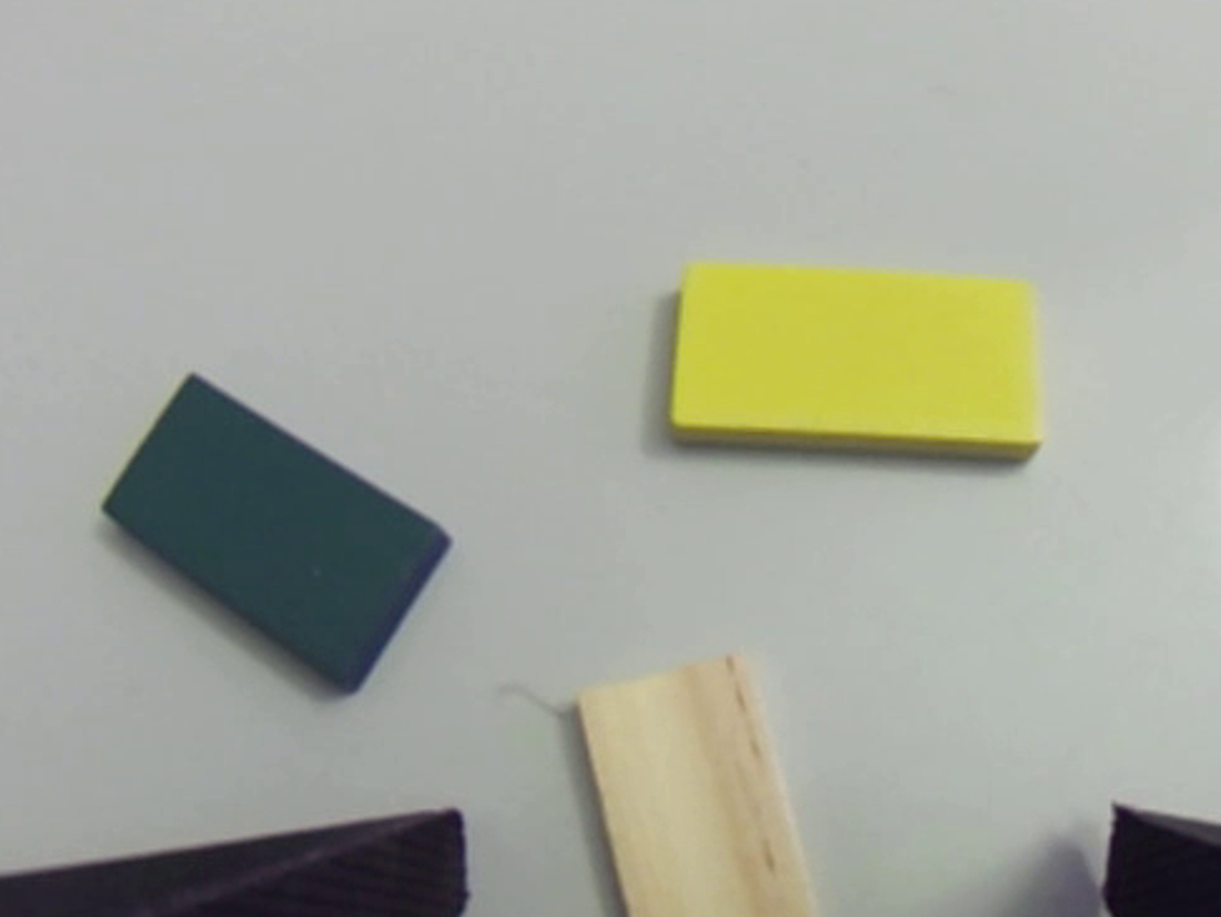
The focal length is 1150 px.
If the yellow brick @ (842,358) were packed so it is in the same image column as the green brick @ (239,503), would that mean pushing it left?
yes
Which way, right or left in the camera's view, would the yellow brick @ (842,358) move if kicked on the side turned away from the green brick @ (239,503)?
left
